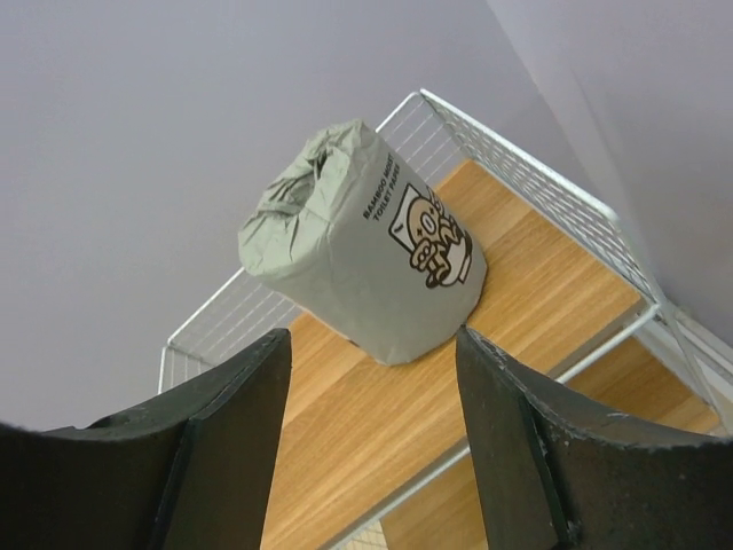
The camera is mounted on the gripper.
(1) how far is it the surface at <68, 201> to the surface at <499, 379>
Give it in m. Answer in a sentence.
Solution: Measured point to point, the surface at <68, 201> and the surface at <499, 379> are 0.418 metres apart.
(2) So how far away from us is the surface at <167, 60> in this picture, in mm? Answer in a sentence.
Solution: The z-distance from the camera to the surface at <167, 60> is 343 millimetres.
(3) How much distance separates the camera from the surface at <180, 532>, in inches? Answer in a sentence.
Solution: From where the picture was taken, the surface at <180, 532> is about 2.7 inches away.
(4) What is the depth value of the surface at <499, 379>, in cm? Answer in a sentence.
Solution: The surface at <499, 379> sits 9.9 centimetres from the camera.
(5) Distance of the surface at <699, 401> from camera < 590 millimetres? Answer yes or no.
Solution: yes
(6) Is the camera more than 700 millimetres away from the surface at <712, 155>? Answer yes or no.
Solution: no
